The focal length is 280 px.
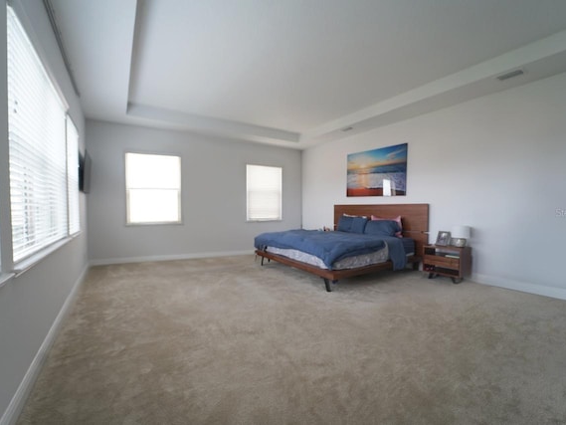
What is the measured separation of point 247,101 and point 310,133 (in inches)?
80.8

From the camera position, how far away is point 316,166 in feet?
22.8

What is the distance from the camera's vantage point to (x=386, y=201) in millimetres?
5330

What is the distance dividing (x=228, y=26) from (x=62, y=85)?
181cm

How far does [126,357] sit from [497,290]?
167 inches

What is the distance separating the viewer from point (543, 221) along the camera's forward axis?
3.40m

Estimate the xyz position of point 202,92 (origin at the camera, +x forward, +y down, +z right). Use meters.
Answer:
(4.21, -1.82, -1.22)

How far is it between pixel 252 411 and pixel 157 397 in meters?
0.56

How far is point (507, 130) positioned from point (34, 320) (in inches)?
209

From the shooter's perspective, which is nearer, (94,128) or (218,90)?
(218,90)

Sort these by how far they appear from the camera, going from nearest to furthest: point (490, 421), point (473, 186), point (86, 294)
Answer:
1. point (490, 421)
2. point (86, 294)
3. point (473, 186)

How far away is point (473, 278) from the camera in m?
4.03

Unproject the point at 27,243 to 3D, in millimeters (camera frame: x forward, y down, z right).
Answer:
(1892, 208, -1728)

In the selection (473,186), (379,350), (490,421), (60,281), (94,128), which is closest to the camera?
(490,421)

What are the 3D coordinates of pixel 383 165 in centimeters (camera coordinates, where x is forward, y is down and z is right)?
(533, -90, 192)

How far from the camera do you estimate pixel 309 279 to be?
419cm

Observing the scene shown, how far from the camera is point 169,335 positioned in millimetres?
2368

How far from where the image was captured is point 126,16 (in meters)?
2.33

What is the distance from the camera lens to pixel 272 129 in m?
6.15

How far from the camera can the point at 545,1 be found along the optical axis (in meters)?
2.34

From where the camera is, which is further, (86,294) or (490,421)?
(86,294)

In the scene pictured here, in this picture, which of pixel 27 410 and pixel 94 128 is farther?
pixel 94 128

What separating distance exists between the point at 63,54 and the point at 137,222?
3.22 meters
